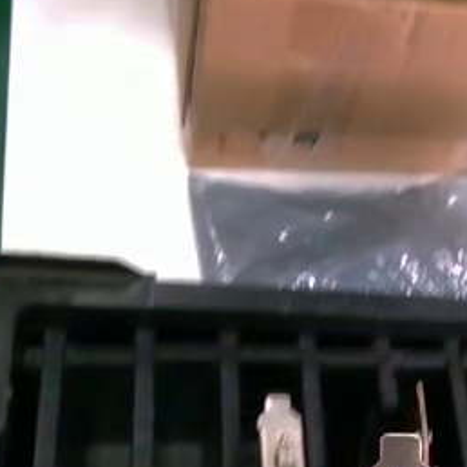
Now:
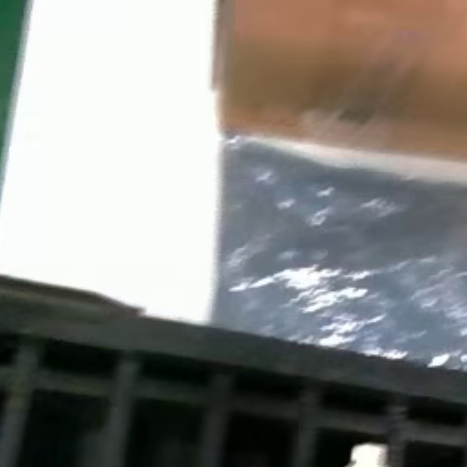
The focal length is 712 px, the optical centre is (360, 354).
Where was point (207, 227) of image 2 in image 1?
[189, 246]
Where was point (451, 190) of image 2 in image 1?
[393, 197]
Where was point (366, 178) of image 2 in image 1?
[320, 198]
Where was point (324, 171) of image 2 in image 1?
[283, 196]
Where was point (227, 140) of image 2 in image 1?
[195, 177]
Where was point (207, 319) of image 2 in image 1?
hidden
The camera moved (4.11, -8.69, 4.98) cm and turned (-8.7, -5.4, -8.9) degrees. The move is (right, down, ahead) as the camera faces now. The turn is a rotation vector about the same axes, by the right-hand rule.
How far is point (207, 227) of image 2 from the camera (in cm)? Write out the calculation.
Same point in image 1: (189, 246)
Lens distortion: small
Without the rotation = (189, 246) rotated by (8.7, 5.4, 8.9) degrees = (281, 114)
Disparity in y = 114 - 227 = -113 px
Pixels from centre = 114 - 354 = -240 px
Depth = (focal length * move down - pixels from centre * move ahead) / disparity = (712 * (-8.69) - (-240) * 4.98) / (-113) = (-6187.28 - (-1195.2)) / (-113) = -4992.08 / (-113) = 44.2 cm
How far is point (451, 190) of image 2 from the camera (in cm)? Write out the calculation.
Same point in image 1: (393, 197)
Lens distortion: small
Without the rotation = (393, 197) rotated by (8.7, 5.4, 8.9) degrees = (498, 90)
Disparity in y = 90 - 190 = -100 px
Pixels from centre = 90 - 354 = -264 px
Depth = (focal length * move down - pixels from centre * move ahead) / disparity = (712 * (-8.69) - (-264) * 4.98) / (-100) = (-6187.28 - (-1314.72)) / (-100) = -4872.56 / (-100) = 48.7 cm
